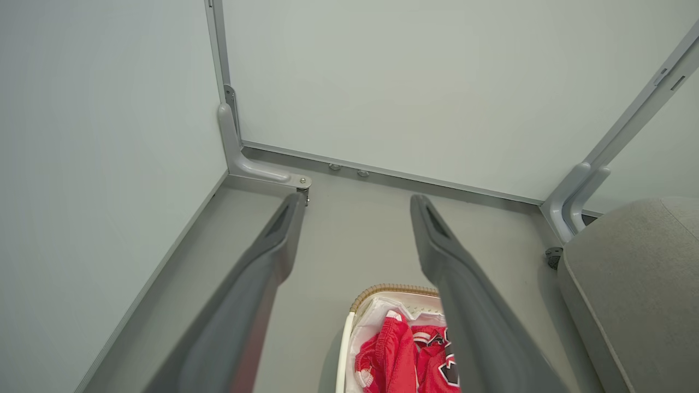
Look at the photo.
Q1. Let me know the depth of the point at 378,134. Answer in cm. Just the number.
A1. 70.3

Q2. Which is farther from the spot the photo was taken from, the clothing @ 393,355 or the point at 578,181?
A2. point at 578,181

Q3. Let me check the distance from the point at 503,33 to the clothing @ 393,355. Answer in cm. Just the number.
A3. 62.4

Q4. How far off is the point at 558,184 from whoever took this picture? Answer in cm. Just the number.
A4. 76.0

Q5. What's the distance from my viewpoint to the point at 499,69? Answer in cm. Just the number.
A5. 57.4

